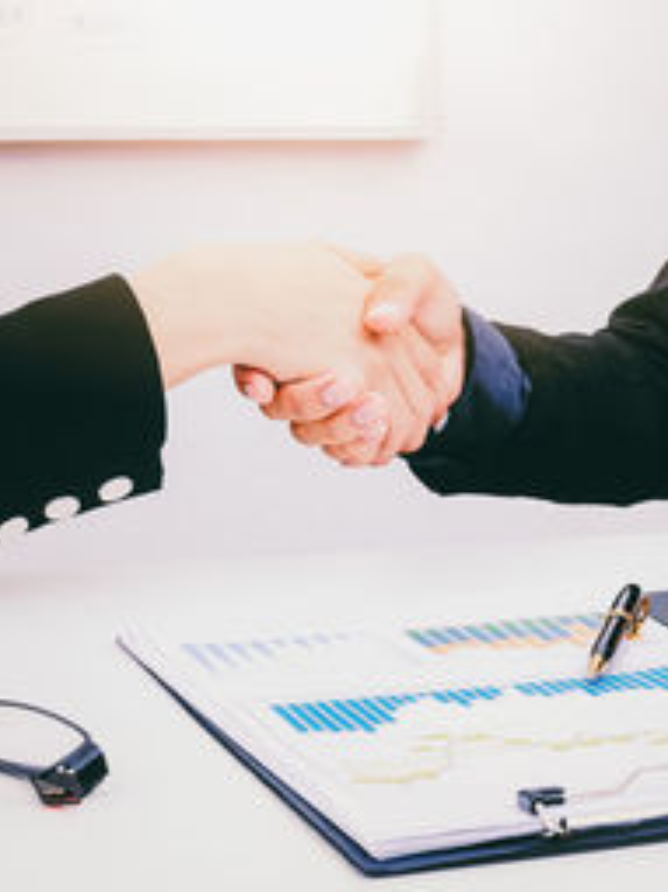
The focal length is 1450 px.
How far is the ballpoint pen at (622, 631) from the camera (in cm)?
78.3
